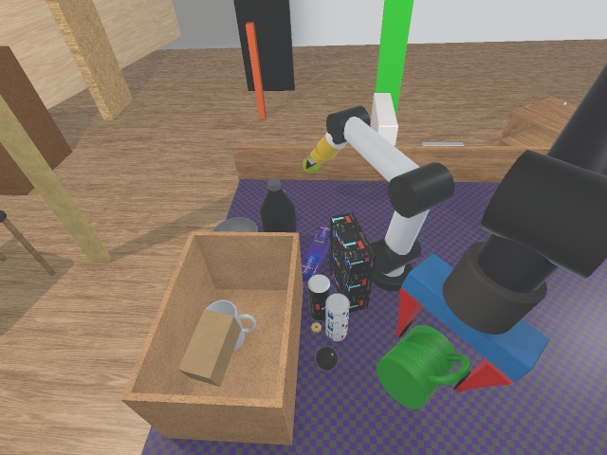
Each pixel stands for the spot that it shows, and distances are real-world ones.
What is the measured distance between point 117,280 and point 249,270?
1364mm

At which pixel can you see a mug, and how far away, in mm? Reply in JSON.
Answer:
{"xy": [420, 366], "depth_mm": 424}

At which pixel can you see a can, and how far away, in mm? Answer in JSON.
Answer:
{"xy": [318, 296], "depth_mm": 788}

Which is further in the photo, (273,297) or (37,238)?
(37,238)

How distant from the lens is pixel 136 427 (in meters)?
1.354

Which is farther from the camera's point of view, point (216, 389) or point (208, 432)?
point (216, 389)

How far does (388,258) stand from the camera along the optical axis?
84.0 cm

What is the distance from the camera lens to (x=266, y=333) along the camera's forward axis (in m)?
0.851

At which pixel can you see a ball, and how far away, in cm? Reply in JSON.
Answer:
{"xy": [326, 358], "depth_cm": 74.8}

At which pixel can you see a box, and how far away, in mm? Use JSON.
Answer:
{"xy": [351, 261], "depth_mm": 736}

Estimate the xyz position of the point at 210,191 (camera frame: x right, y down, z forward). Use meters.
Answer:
(-0.669, -0.255, 2.429)

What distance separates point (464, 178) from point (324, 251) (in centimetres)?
64.0

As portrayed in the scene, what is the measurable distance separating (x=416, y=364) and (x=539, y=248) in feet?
0.753

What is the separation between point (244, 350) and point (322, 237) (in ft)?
1.303

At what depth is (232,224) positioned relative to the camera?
1.115m

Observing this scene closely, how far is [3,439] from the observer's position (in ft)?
4.420

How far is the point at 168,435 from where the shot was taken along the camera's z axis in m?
0.682

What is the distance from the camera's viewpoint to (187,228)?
2.166 metres

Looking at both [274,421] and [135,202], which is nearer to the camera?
[274,421]

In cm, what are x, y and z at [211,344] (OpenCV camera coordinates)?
(-17.6, 22.3, 64.4)

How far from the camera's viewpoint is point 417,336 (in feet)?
1.524
